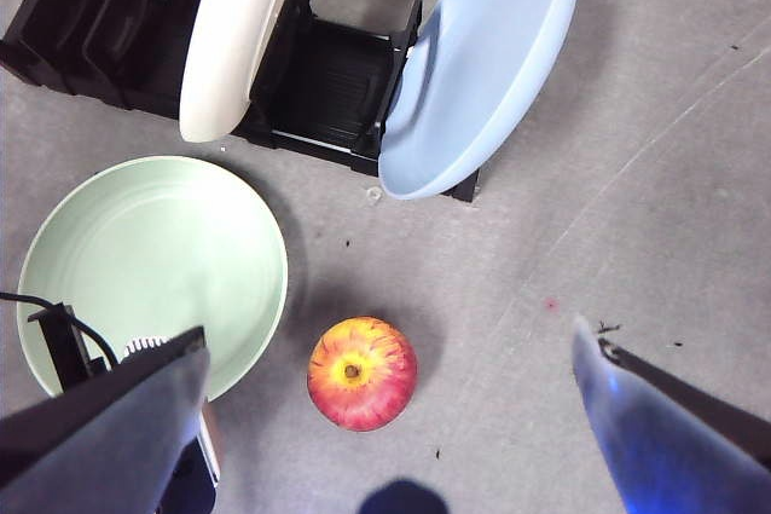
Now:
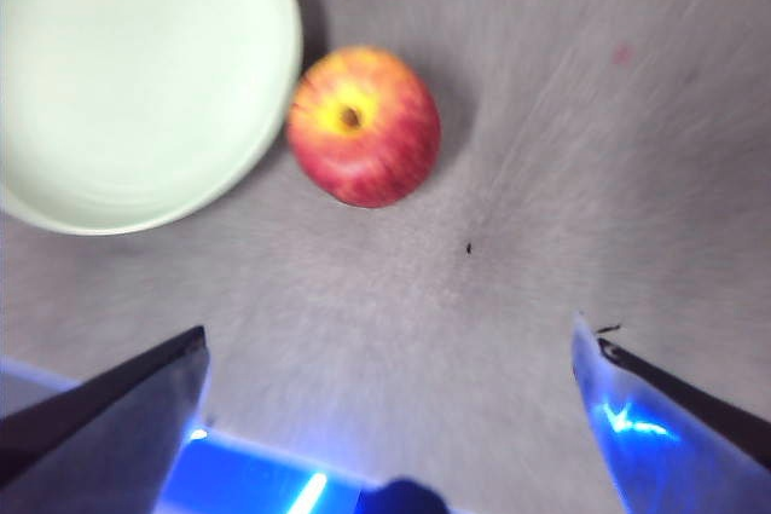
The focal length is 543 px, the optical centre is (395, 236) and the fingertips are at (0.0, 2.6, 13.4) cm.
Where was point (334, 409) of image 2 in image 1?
out of view
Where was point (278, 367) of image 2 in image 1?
out of view
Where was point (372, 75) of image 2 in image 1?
[369, 341]
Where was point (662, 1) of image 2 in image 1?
[580, 267]
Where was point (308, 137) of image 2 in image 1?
[323, 387]
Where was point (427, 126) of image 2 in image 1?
[407, 380]
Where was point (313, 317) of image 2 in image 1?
[316, 508]
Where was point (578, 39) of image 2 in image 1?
[519, 292]
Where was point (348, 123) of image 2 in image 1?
[351, 376]
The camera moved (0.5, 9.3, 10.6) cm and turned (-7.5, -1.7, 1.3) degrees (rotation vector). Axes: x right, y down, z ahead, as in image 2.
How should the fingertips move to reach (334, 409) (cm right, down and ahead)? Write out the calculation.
Same point in image 1: out of view, so can't triangulate
Depth ≈ 28.4 cm
Right of the camera = (x − centre x) × depth ÷ focal length = (334 − 395) × 28.4 ÷ 543 = -3.2 cm
Down from the camera = (y − centre y) × depth ÷ focal length = (409 − 236) × 28.4 ÷ 543 = 9.0 cm
Offset = (right, down, depth) − fingertips = (-3.2, 9.0, 28.4) − (0.0, 2.6, 13.4) = (-3.2, 6.4, 15.0) cm
Between the fingers? no
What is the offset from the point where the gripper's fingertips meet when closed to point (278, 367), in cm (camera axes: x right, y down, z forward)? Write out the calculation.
Same point in image 1: out of view, so can't triangulate
Depth ≈ 28.9 cm
Right of the camera = (x − centre x) × depth ÷ focal length = (278 − 395) × 28.9 ÷ 543 = -6.2 cm
Down from the camera = (y − centre y) × depth ÷ focal length = (367 − 236) × 28.9 ÷ 543 = 7.0 cm
Offset = (right, down, depth) − fingertips = (-6.2, 7.0, 28.9) − (0.0, 2.6, 13.4) = (-6.2, 4.4, 15.5) cm
Between the fingers? no
